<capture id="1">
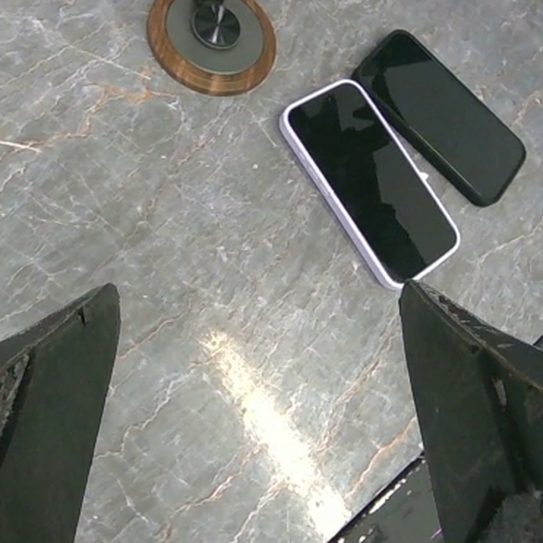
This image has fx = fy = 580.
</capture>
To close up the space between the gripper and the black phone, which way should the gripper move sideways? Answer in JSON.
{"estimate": "right"}
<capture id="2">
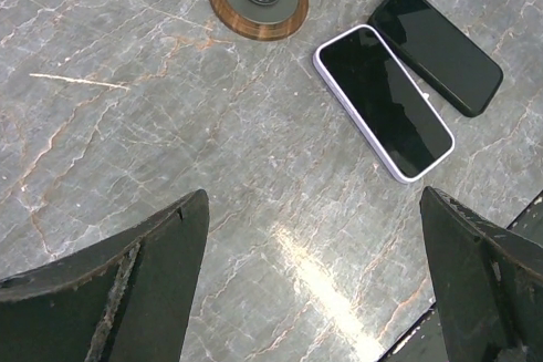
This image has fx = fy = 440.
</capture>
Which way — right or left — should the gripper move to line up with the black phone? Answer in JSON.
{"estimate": "right"}
